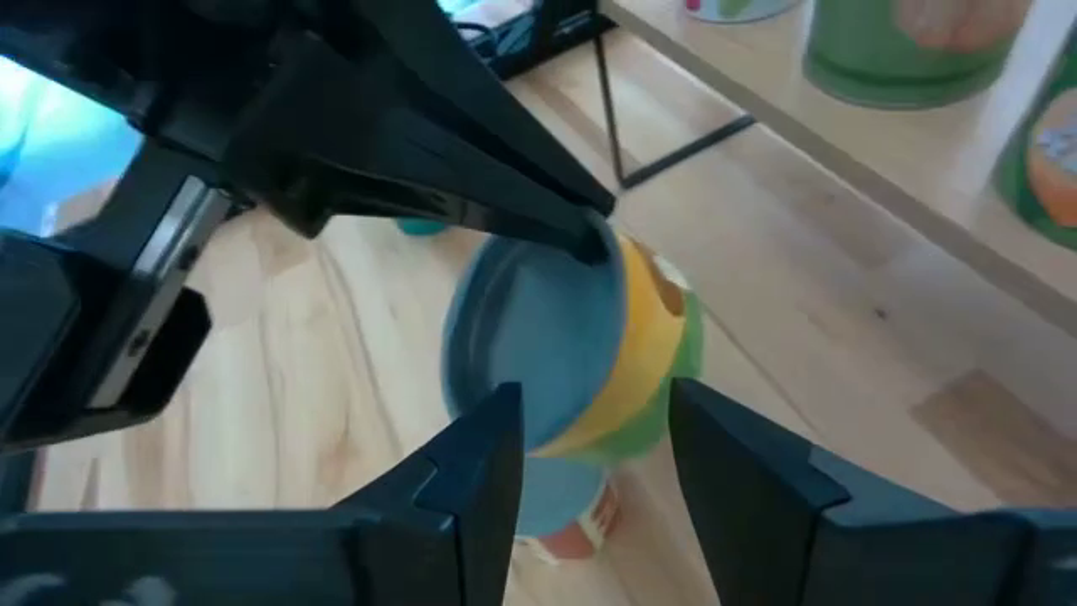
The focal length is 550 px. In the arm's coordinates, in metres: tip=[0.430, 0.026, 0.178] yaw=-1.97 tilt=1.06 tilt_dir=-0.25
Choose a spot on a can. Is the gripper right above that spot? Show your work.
Can: pixel (564, 345)
Going straight down, the gripper lands at: (608, 439)
Gap right in the image ~ -0.009 m
Gap up in the image ~ 0.027 m
Image right, in the arm's axes = (cos(yaw), sin(yaw)) = (cos(-1.97), sin(-1.97)) = (-0.389, -0.921)
Image up, in the arm's axes = (-sin(yaw), cos(yaw)) = (0.921, -0.389)
Move = gap right * image right + gap up * image up = -0.009 * (-0.389, -0.921) + 0.027 * (0.921, -0.389) = (0.028, -0.002) m
Goal = tip + move = (0.430, 0.026) + (0.028, -0.002) = (0.458, 0.024) m
Distance to move = sqrt(0.028**2 + (-0.002)**2) = 0.028 m
Lined up (within 0.02 m)? 0.028 >= 0.02, so no
